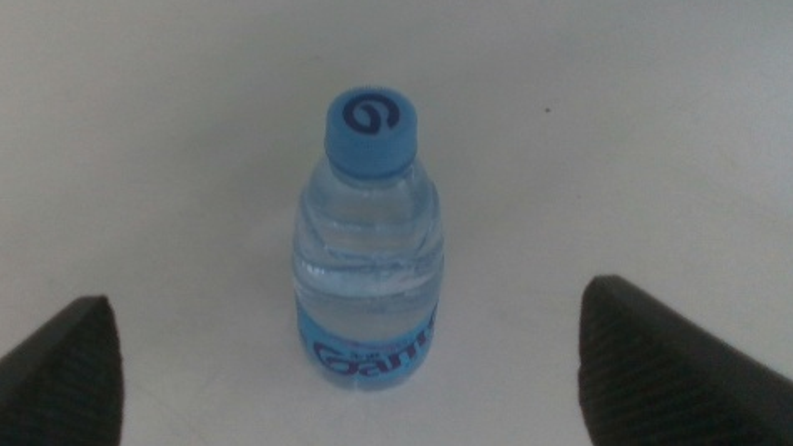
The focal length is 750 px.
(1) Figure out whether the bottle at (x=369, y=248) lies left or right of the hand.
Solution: Pretty sure it's right.
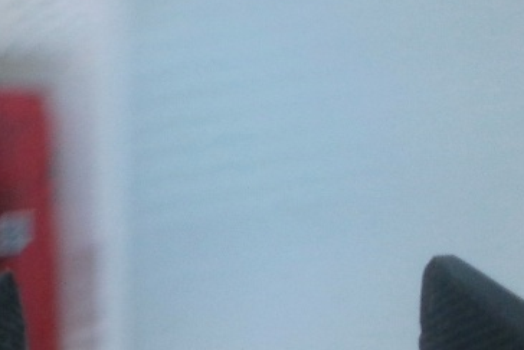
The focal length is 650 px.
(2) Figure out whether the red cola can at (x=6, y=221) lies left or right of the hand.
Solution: Pretty sure it's left.
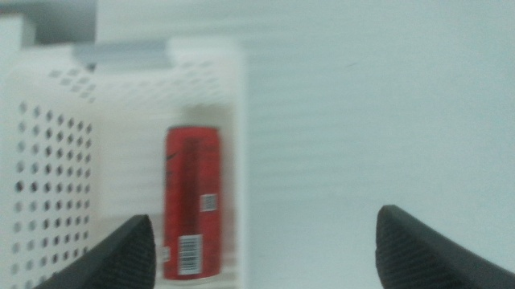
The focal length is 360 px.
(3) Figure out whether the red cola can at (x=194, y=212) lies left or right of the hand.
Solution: Pretty sure it's left.
